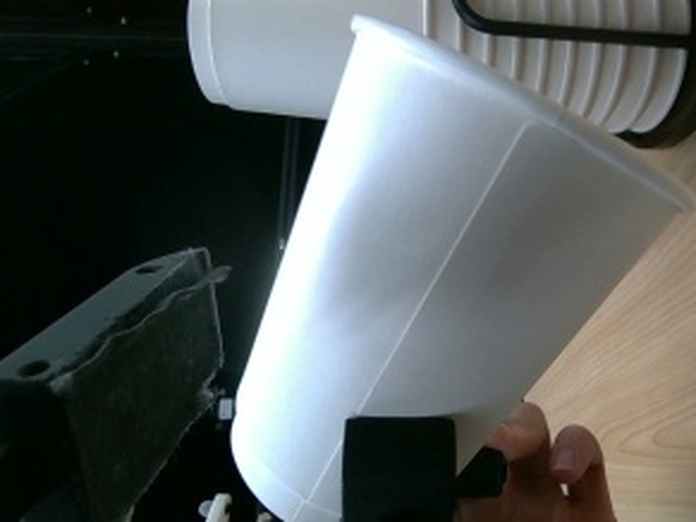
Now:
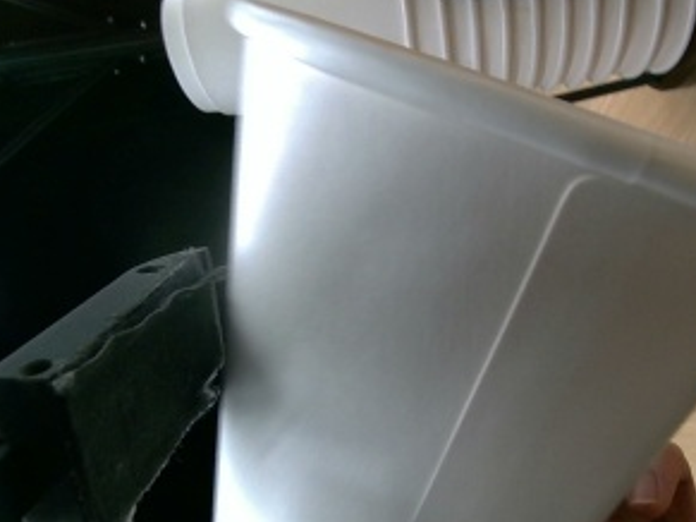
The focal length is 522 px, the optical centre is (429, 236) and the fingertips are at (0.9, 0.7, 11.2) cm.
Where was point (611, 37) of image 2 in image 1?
[605, 91]
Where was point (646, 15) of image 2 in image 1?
[638, 78]
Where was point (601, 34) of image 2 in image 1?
[597, 87]
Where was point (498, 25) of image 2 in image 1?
[509, 63]
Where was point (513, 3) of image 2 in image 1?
[524, 46]
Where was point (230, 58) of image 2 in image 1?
[250, 55]
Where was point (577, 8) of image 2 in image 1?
[580, 60]
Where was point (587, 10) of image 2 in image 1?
[588, 64]
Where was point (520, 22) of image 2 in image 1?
[528, 64]
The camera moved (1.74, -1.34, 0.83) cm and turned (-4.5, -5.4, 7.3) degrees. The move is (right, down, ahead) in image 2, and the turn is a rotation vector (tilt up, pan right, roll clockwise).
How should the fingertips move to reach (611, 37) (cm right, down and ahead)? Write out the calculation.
In image 1: (605, 91)
Lens distortion: small
Without the rotation = (605, 91) rotated by (4.5, 5.4, -7.3) degrees = (643, 14)
Disparity in x = 643 - 611 = 32 px
Pixels from centre = 643 - 429 = 214 px
Depth = (focal length * move right - pixels from centre * move ahead) / disparity = (522 * 1.74 - 214 * 0.83) / 32 = (908.28 - 177.62) / 32 = 730.66 / 32 = 22.8 cm
Right of the camera = (x - centre x) * depth / focal length = (611 - 429) * 22.8 / 522 = 7.9 cm
Down from the camera = (y - centre y) * depth / focal length = (37 - 236) * 22.8 / 522 = -8.7 cm
From the fingertips = (right, down, depth) - fingertips = (7.9, -8.7, 22.8) - (0.9, 0.7, 11.2) = (7.0, -9.4, 11.6) cm
Would the fingertips close on that exact spot? no
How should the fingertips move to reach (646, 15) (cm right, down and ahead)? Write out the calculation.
In image 1: (638, 78)
Lens distortion: small
Without the rotation = (638, 78) rotated by (4.5, 5.4, -7.3) degrees = (678, -7)
Disparity in x = 678 - 646 = 32 px
Pixels from centre = 678 - 429 = 249 px
Depth = (focal length * move right - pixels from centre * move ahead) / disparity = (522 * 1.74 - 249 * 0.83) / 32 = (908.28 - 206.67) / 32 = 701.61 / 32 = 21.9 cm
Right of the camera ~ 9.2 cm
Down from the camera ~ -9.4 cm
From the fingertips = (right, down, depth) - fingertips = (9.2, -9.4, 21.9) - (0.9, 0.7, 11.2) = (8.3, -10.1, 10.7) cm
Would the fingertips close on that exact spot? no
